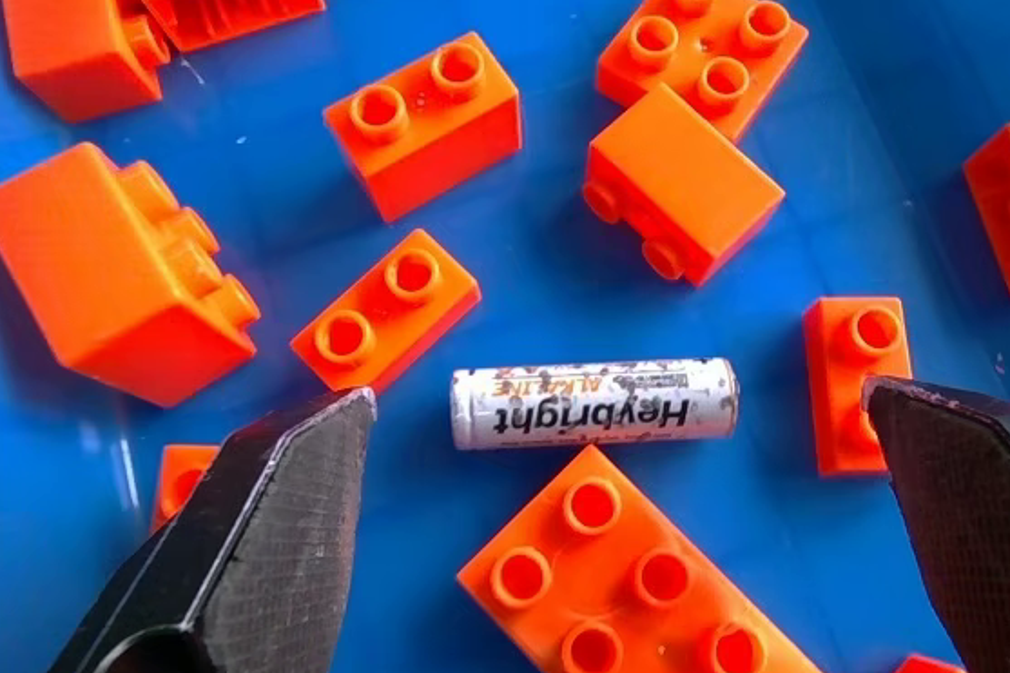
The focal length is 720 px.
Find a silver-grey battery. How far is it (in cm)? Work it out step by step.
Pixel: (592, 403)
Edges: (449, 410), (739, 396)
Size in pixels = sqrt((739 - 449)**2 + (410 - 396)**2) = 290 px
Real size ~ 4.9 cm
Distance = focal length * real size / size in pixels = 720 * 4.9 / 290 = 12.2 cm
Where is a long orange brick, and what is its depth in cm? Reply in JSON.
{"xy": [660, 628], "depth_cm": 11.2}
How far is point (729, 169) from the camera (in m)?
0.131
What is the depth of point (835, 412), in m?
0.127
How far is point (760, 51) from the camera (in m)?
0.142
